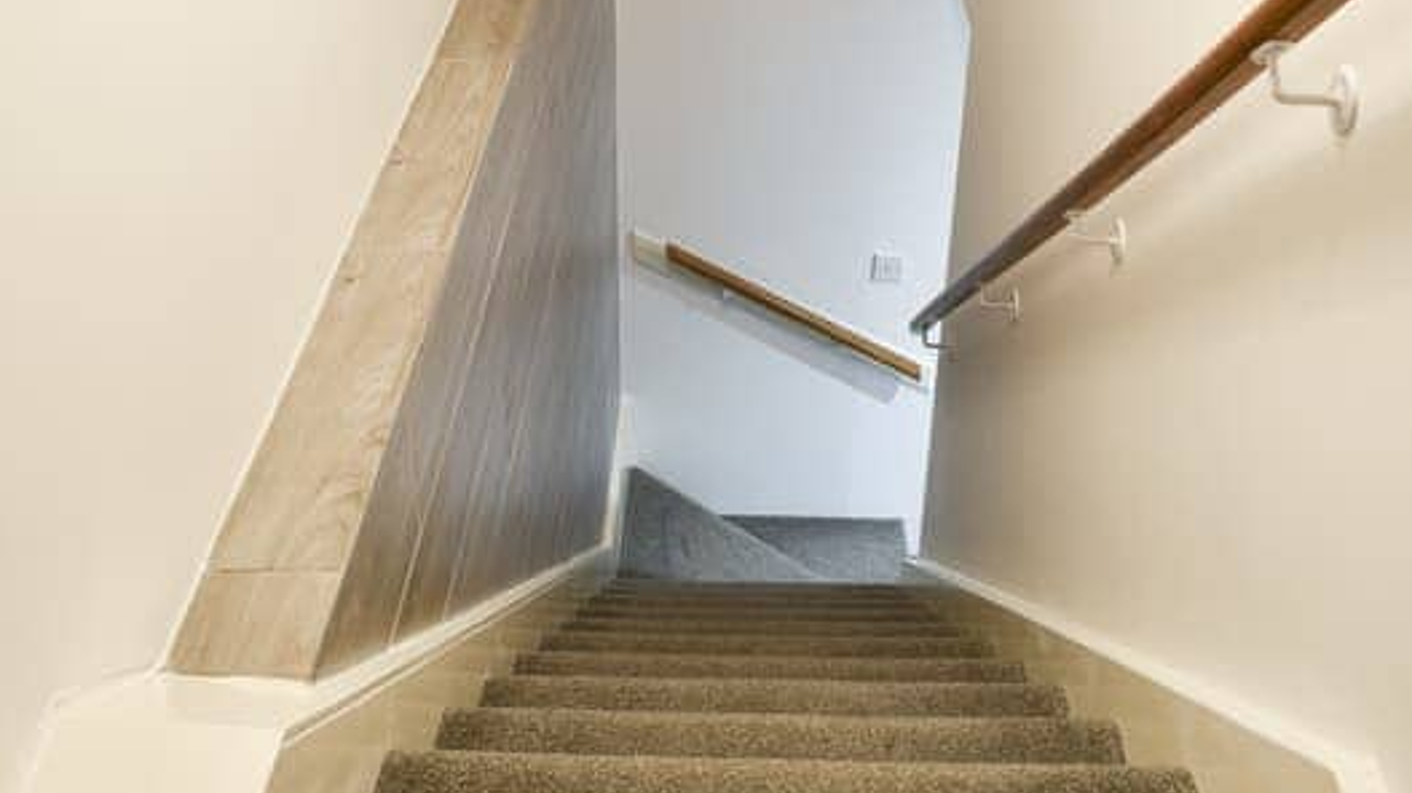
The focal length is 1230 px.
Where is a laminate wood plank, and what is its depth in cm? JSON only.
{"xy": [333, 419], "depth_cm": 125.5}
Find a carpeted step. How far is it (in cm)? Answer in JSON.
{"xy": [783, 791], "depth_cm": 115.3}
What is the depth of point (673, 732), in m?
1.35
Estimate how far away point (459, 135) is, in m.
1.59
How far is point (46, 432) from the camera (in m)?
0.88
